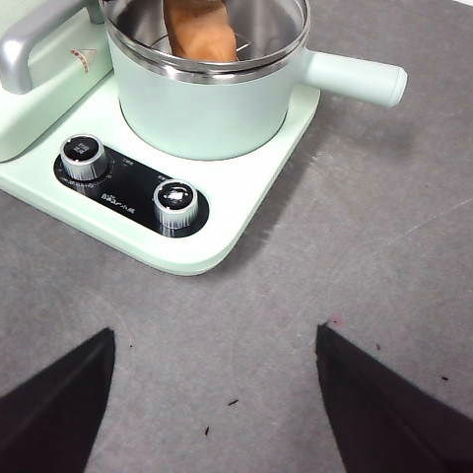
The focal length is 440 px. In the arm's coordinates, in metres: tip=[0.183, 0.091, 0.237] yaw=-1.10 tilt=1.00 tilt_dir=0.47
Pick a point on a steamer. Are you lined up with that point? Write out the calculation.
Steamer: at (207, 103)
Spot straight below the gripper: (213, 468)
Gap right in the picture ≈ -0.007 m
Gap up in the picture ≈ 0.217 m
Picture right, in the arm's axes = (cos(yaw), sin(yaw)) = (cos(-1.10), sin(-1.10)) = (0.454, -0.891)
Picture up, in the arm's axes = (-sin(yaw), cos(yaw)) = (0.891, 0.454)
Move = gap right × picture right + gap up × picture up = -0.007 × (0.454, -0.891) + 0.217 × (0.891, 0.454) = (0.190, 0.105) m
Goal = tip + move = (0.183, 0.091) + (0.190, 0.105) = (0.373, 0.196) m
Distance to move = √(0.190² + 0.105²) = 0.217 m
Lined up (within 0.02 m)? 0.217 ≥ 0.02, so no
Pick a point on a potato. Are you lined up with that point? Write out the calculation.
Potato: at (198, 31)
Spot straight below the gripper: (213, 468)
Gap right in the picture ≈ -0.013 m
Gap up in the picture ≈ 0.272 m
Picture right, in the arm's axes = (cos(yaw), sin(yaw)) = (cos(-1.10), sin(-1.10)) = (0.454, -0.891)
Picture up, in the arm's axes = (-sin(yaw), cos(yaw)) = (0.891, 0.454)
Move = gap right × picture right + gap up × picture up = -0.013 × (0.454, -0.891) + 0.272 × (0.891, 0.454) = (0.236, 0.135) m
Goal = tip + move = (0.183, 0.091) + (0.236, 0.135) = (0.419, 0.226) m
Distance to move = √(0.236² + 0.135²) = 0.272 m
Lined up (within 0.02 m)? 0.272 ≥ 0.02, so no
